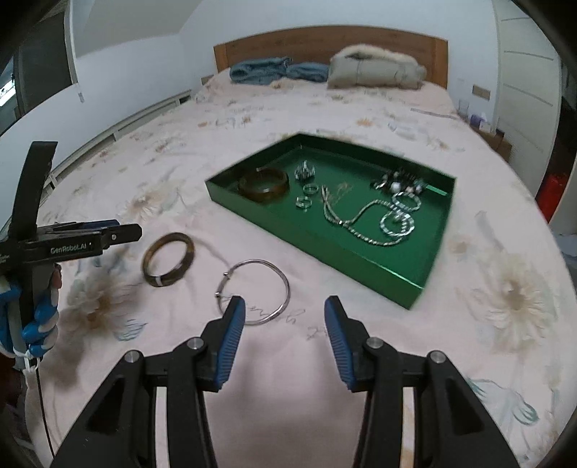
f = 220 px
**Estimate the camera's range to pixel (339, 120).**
It's roughly 21.2 in from the lens.

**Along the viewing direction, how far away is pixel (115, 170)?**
Roughly 21.5 in from the viewpoint.

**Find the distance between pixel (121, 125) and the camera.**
I'd estimate 49.3 in.

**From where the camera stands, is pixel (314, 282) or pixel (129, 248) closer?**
Pixel (314, 282), it seems.

